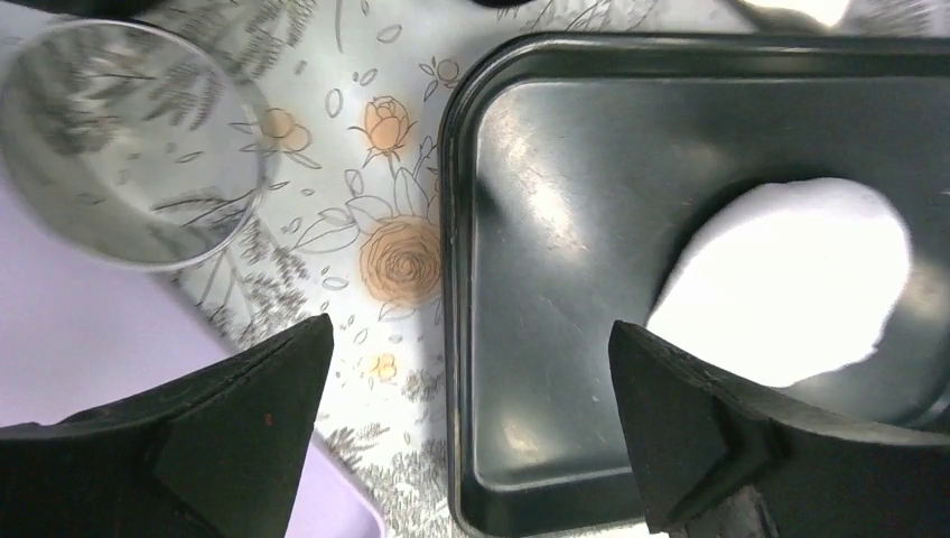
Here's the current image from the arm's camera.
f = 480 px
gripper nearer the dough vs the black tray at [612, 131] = black tray
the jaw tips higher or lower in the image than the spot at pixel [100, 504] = higher
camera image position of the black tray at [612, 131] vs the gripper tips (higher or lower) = higher
